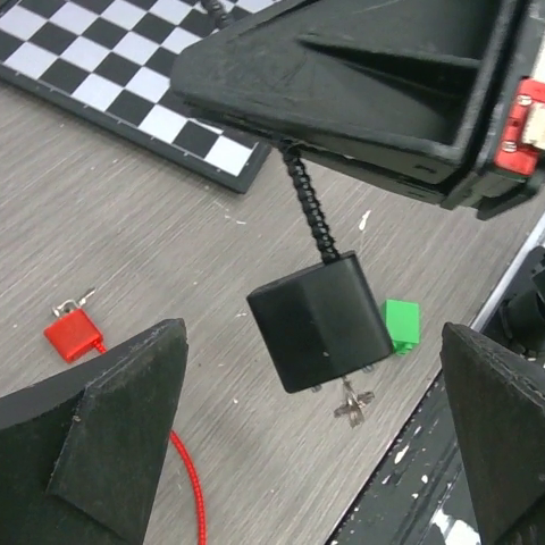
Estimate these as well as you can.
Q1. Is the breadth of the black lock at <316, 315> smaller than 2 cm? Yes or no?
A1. No.

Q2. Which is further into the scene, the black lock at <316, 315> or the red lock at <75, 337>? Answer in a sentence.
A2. Of the black lock at <316, 315> and the red lock at <75, 337>, the one farther from the camera is the red lock.

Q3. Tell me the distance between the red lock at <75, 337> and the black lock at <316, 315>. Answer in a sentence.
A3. A straight line from the red lock at <75, 337> to the black lock at <316, 315> would be 0.322 m long.

